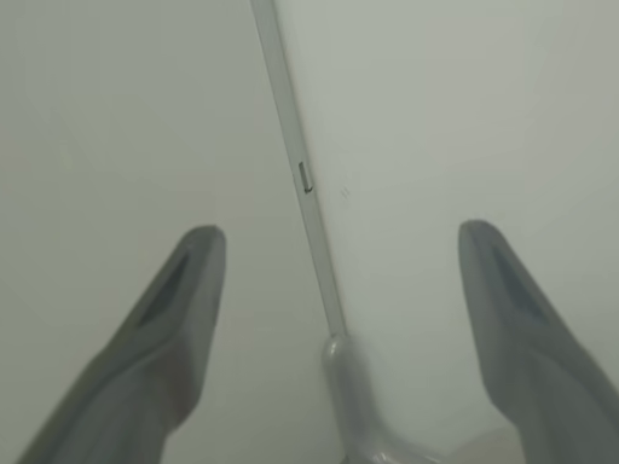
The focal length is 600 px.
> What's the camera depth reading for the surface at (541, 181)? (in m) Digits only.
0.504
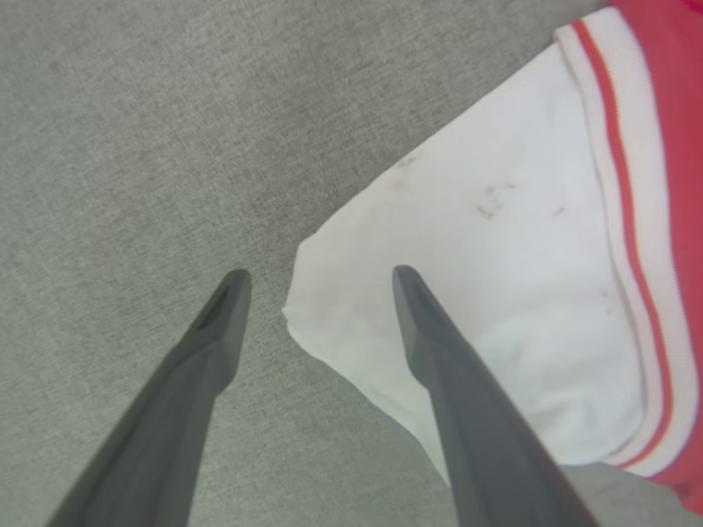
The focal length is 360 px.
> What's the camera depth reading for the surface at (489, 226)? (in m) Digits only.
0.122
